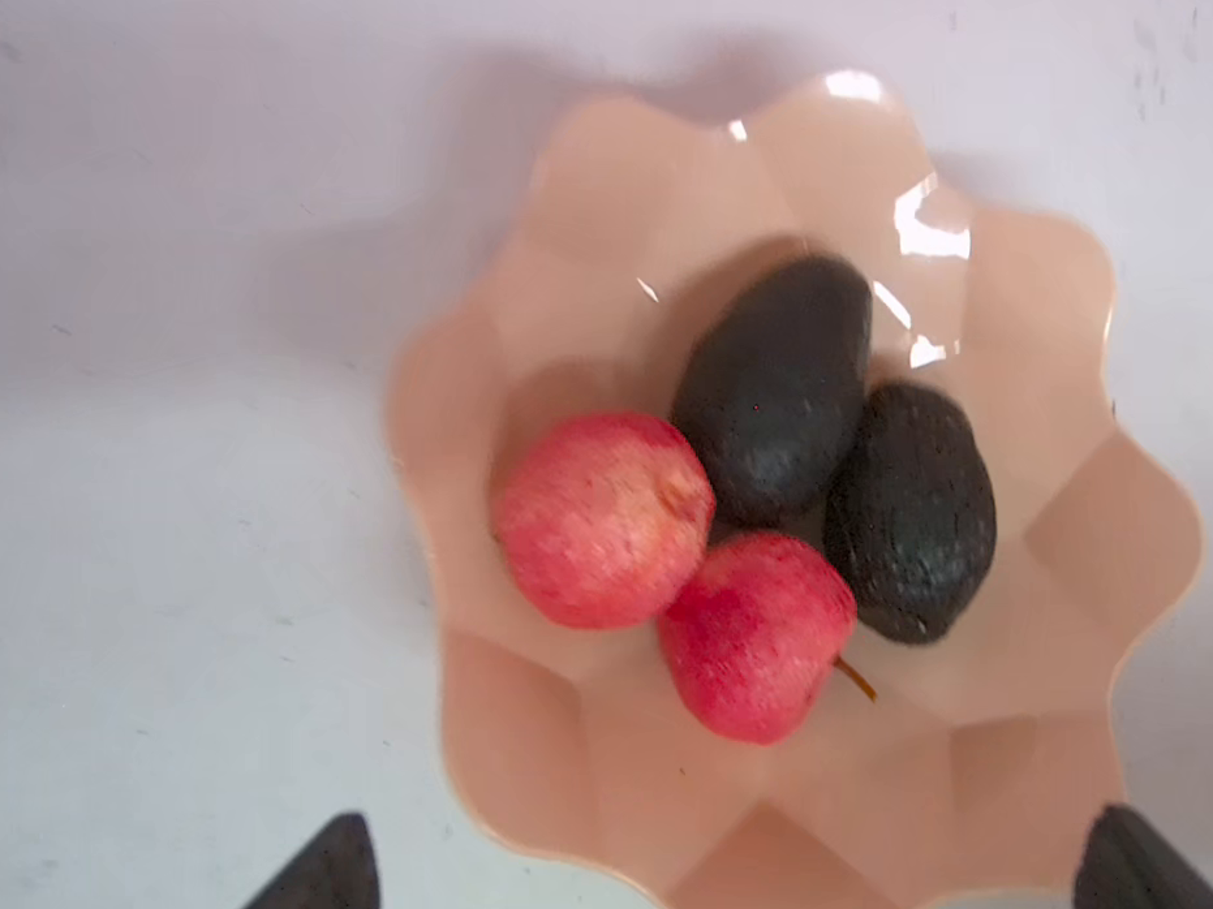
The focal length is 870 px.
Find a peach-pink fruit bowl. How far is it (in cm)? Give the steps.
Location: (1024, 780)
Opposite edges: (456, 302), (1119, 762)
Size in pixels = √((1119 − 456)² + (762 − 302)²) = 807 px
Real size ≈ 23.7 cm
Distance from the camera = focal length × real size / size in pixels = 870 × 23.7 / 807 = 25.6 cm
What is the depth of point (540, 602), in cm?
23.7
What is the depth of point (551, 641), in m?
0.257
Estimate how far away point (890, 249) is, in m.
0.321
